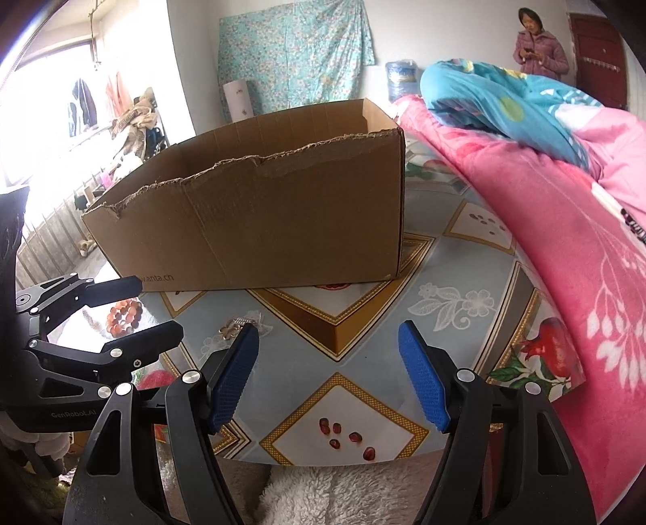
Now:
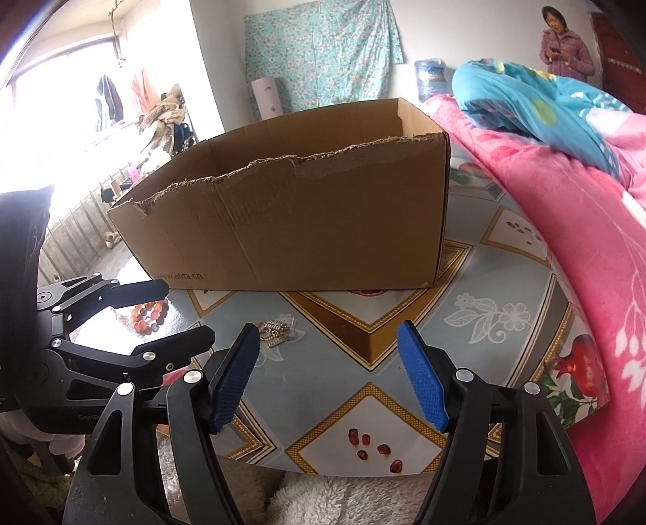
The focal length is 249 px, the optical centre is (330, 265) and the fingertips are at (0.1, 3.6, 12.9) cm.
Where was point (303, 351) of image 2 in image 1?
[272, 345]
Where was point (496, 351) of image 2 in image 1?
[461, 337]
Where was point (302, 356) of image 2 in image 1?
[271, 350]
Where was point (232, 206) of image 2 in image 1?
[200, 207]
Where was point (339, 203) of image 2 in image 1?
[299, 200]
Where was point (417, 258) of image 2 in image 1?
[378, 250]
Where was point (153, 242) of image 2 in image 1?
[126, 245]
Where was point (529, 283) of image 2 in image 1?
[492, 270]
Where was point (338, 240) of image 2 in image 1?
[300, 235]
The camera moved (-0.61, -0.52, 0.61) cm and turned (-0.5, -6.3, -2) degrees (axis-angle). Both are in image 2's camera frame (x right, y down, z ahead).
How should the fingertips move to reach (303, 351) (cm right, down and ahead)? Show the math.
In image 1: (272, 345)
Lens distortion: small
Without the rotation = (272, 345) rotated by (0.5, 6.3, 2) degrees = (298, 340)
Parallax in y = 340 - 351 = -11 px
Pixels from centre = 340 - 265 = 75 px
Depth = (focal length * move down - pixels from centre * move ahead) / parallax = (249 * (-0.52) - 75 * 0.61) / (-11) = (-129.48 - 45.75) / (-11) = -175.23 / (-11) = 15.9 cm
Right of the camera ~ -1.8 cm
Down from the camera ~ 5.7 cm
Offset = (right, down, depth) - fingertips = (-1.8, 5.7, 15.9) - (0.1, 3.6, 12.9) = (-1.9, 2.1, 3.0) cm
Is that point where the fingertips would close? no
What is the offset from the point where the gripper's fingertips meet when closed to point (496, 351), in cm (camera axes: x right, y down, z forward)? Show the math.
In image 1: (461, 337)
Lens distortion: too large to triangulate
Estimated depth ~ 11.7 cm
Right of the camera ~ 9.9 cm
Down from the camera ~ 5.1 cm
Offset = (right, down, depth) - fingertips = (9.9, 5.1, 11.7) - (0.1, 3.6, 12.9) = (9.8, 1.5, -1.2) cm
Is that point where the fingertips would close? no
